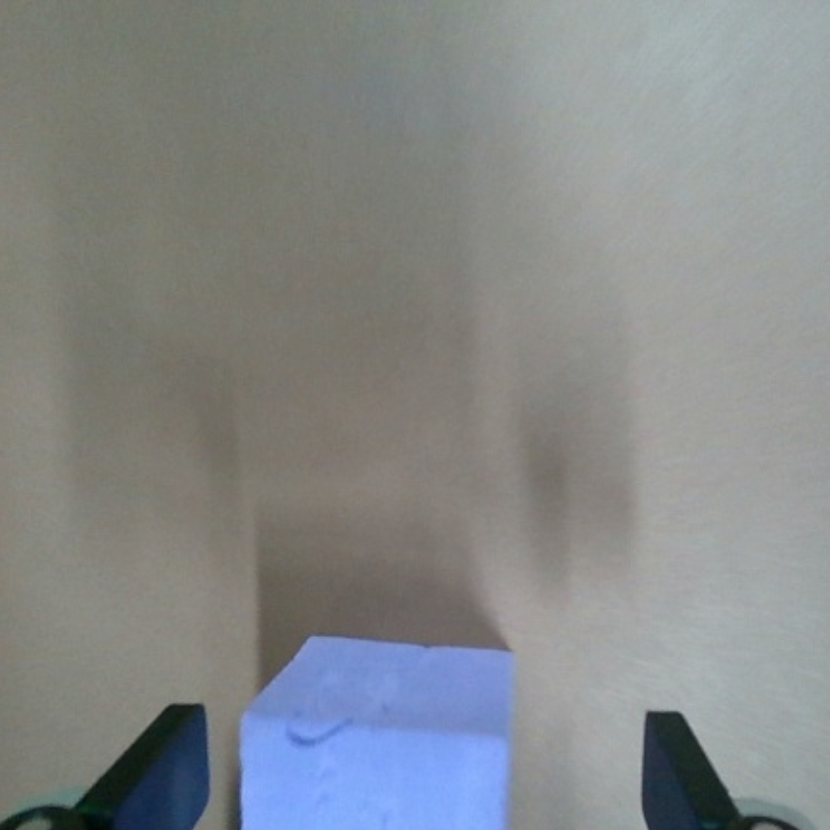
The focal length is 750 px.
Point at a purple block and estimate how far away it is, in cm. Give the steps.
Position in the image: (376, 742)
Endpoints: (243, 777), (506, 781)
Span in the image = √((506 - 243)² + (781 - 777)²) = 263 px
Physical span ≈ 5.9 cm
Distance = focal length · physical span / span in the image = 750 · 5.9 / 263 = 16.8 cm
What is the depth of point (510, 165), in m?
0.207
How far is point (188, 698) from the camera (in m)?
0.229
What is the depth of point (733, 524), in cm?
20.9
